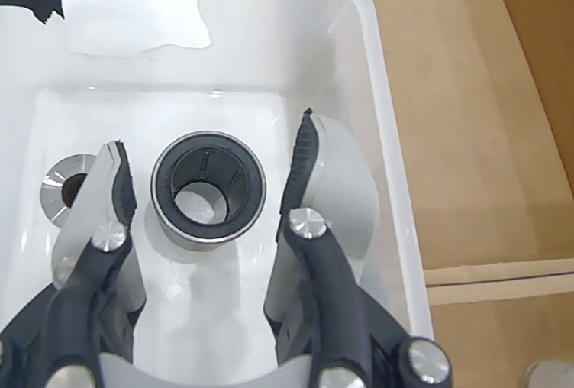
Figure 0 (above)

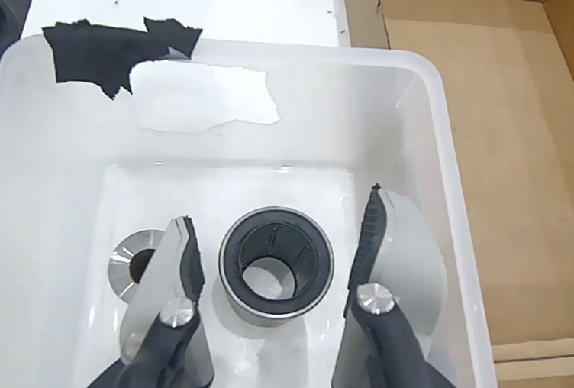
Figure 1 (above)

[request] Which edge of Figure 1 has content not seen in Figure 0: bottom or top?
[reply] top
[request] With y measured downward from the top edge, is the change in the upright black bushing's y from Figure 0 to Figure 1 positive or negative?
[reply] positive
